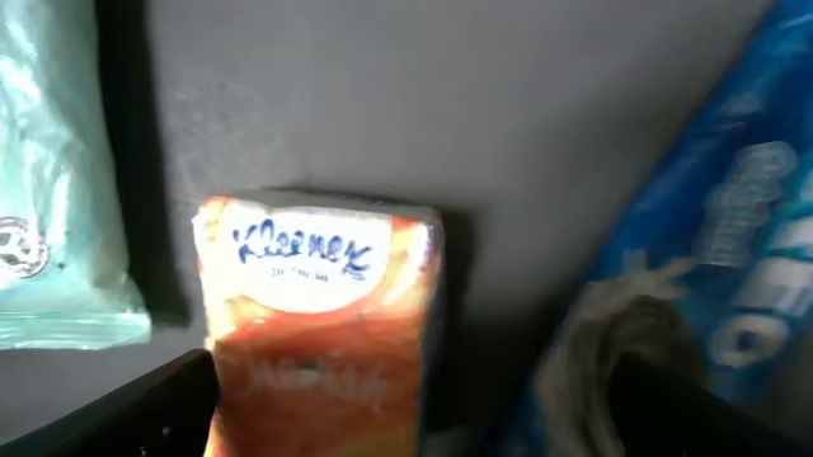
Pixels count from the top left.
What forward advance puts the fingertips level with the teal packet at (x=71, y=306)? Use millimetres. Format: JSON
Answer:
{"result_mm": 9}
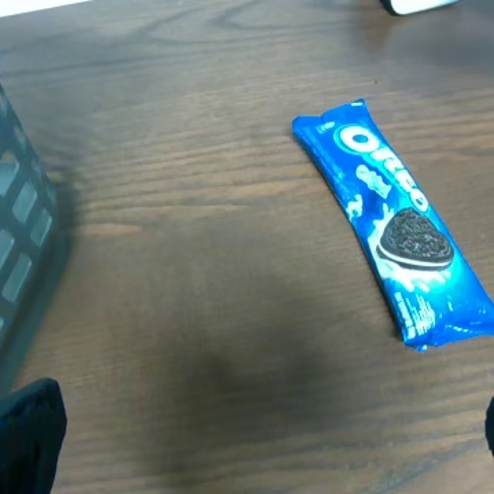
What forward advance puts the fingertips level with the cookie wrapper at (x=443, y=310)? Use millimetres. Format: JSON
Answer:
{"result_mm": 131}
